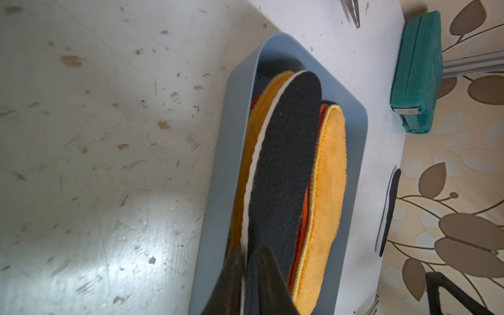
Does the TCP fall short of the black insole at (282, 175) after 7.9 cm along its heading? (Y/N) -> N
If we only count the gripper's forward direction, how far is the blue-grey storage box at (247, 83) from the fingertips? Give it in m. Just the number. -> 0.042
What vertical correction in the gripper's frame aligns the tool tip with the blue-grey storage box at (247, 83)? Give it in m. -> up by 0.078
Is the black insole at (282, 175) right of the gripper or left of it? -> right
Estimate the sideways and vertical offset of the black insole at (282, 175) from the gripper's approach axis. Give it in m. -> right by 0.021; up by 0.023
